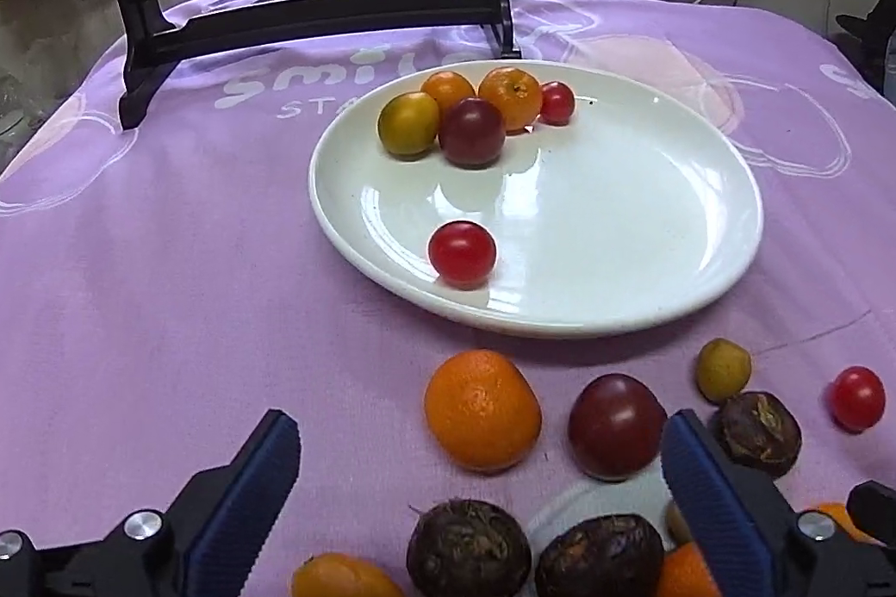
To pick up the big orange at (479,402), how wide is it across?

3.7 cm.

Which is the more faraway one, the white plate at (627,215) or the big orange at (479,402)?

The white plate.

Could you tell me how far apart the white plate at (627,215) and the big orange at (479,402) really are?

16.6 cm.

